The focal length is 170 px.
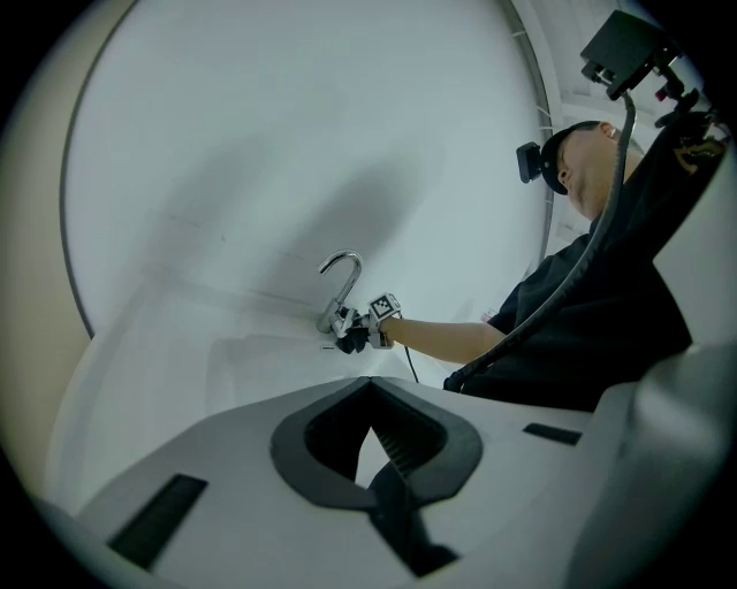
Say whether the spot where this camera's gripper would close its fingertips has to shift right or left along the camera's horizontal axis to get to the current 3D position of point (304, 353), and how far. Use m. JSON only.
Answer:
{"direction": "left", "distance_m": 0.180}

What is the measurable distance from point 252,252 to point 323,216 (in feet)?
0.631

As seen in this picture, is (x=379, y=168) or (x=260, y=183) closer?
(x=260, y=183)

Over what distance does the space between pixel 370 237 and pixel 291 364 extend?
42.0 cm

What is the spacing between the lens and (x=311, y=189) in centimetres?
35.7

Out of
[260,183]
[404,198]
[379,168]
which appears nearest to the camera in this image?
[260,183]

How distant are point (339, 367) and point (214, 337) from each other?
371 millimetres

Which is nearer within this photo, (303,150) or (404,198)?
(303,150)

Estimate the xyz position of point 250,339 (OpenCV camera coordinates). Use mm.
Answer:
(-268, 103, 346)

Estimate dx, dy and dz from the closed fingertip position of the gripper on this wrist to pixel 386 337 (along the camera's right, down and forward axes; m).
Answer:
(0.045, 0.070, 0.376)

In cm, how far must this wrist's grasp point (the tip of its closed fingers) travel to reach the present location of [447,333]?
34.7

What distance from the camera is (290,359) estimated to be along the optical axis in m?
0.414

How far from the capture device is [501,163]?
622mm

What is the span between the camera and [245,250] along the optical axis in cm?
35.2

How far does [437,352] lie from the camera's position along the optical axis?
406 millimetres

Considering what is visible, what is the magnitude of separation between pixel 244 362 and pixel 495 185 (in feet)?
4.018

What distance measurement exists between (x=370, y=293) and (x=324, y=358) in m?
0.274

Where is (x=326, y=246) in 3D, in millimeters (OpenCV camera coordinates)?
(-112, -131, 454)

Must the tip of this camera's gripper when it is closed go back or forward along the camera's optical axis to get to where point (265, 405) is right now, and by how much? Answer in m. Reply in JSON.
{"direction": "back", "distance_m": 0.044}

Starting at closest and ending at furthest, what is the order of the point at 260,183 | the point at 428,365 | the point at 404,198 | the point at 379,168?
the point at 260,183 < the point at 379,168 < the point at 404,198 < the point at 428,365

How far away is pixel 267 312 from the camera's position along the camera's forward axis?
16.73 inches

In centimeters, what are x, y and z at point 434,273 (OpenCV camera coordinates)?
(30.8, -10.0, 76.7)

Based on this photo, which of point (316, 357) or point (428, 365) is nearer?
point (316, 357)

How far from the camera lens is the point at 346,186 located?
393 mm

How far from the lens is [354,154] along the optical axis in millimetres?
356

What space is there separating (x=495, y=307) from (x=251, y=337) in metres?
1.429

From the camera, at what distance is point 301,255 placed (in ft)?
1.415
